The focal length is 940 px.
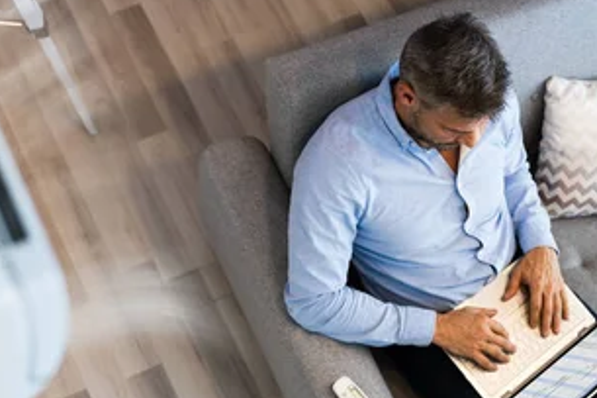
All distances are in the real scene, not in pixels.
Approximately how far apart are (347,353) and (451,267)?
284 mm

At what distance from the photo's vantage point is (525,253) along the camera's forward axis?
6.35 ft

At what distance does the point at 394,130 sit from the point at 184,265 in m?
0.80

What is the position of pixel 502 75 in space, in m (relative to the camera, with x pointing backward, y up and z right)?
(-1.59, 0.20, 0.34)

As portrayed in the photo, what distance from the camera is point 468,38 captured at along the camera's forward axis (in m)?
1.57

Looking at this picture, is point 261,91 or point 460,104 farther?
point 261,91

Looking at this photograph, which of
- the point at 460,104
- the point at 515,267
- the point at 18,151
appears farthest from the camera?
the point at 18,151

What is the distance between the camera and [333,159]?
5.48 feet

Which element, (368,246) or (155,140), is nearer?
(368,246)

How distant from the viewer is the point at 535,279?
6.01 feet

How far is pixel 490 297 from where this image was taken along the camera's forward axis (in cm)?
184

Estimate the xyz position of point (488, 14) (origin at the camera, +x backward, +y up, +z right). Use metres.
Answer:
(-1.93, 0.37, 0.38)

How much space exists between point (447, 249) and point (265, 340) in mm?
403

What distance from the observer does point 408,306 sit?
70.8 inches

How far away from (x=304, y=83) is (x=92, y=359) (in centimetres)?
84

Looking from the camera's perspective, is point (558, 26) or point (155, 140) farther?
point (155, 140)

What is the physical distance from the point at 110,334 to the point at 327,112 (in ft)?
2.52

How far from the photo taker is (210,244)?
227 cm

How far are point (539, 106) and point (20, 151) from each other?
1265 millimetres

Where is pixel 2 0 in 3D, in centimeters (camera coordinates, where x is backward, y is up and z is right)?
(-253, 53, -79)

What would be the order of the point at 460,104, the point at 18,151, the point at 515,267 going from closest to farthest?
the point at 460,104, the point at 515,267, the point at 18,151

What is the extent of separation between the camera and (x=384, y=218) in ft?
5.70

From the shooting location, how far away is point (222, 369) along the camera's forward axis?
2.19m
